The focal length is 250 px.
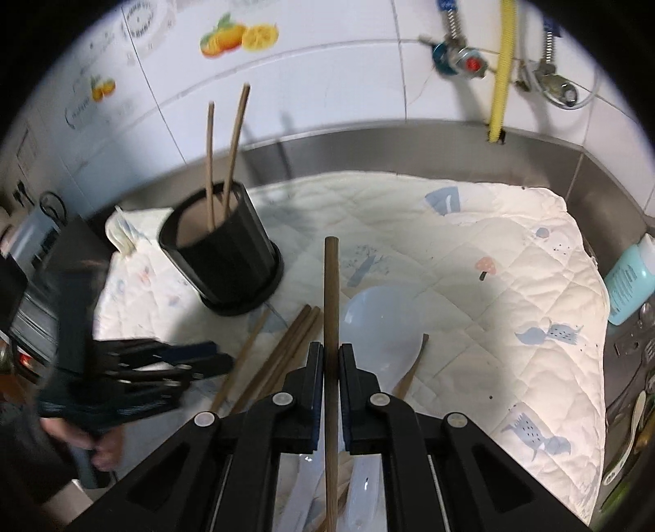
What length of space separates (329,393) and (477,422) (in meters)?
0.14

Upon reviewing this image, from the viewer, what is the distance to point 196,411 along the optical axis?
0.20 m

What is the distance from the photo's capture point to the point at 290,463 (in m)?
0.17

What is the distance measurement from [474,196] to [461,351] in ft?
0.65

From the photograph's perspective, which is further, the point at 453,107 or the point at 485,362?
the point at 453,107

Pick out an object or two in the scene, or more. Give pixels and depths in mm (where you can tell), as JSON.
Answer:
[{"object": "pale blue bottle", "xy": [626, 278]}, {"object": "steel worktop", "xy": [409, 143], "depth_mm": 263}, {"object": "quilted cloth", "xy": [512, 254], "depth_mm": 234}, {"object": "single brown chopstick", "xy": [330, 295], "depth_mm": 117}]

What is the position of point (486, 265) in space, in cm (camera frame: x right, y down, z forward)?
(17.4, -1.8, 23.7)

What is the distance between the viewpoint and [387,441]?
0.209ft

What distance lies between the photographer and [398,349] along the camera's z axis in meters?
0.21

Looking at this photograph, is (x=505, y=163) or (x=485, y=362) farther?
(x=505, y=163)

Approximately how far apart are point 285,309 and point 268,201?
0.551 ft

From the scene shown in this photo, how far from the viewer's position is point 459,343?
7.88 inches

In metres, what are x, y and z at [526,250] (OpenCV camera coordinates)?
(0.237, -0.038, 0.230)

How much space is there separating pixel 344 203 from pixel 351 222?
0.089 feet

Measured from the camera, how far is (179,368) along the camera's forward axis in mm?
160

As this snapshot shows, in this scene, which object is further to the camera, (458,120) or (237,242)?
(458,120)

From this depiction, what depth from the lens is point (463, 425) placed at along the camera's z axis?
6.1 cm

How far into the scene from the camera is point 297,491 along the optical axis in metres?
0.15
